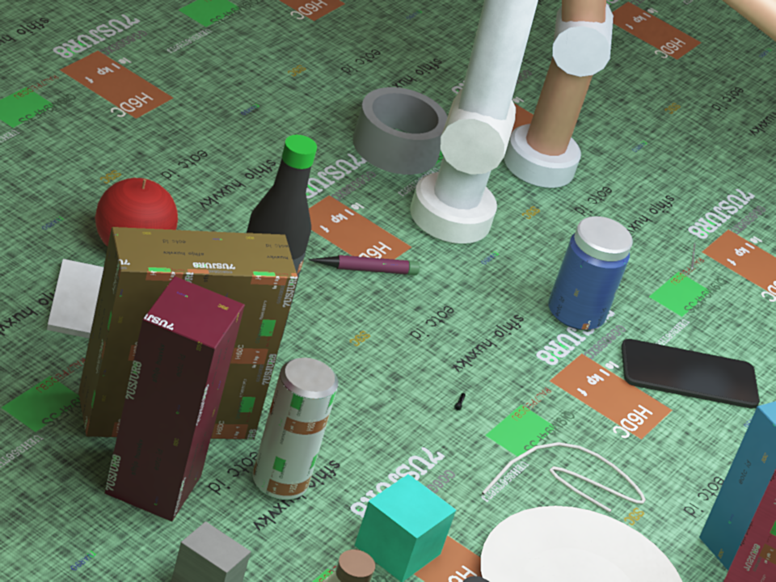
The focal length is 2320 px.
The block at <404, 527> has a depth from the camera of 2.0 meters.
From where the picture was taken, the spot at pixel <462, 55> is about 2.8 meters away.
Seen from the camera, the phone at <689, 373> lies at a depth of 2.4 meters.
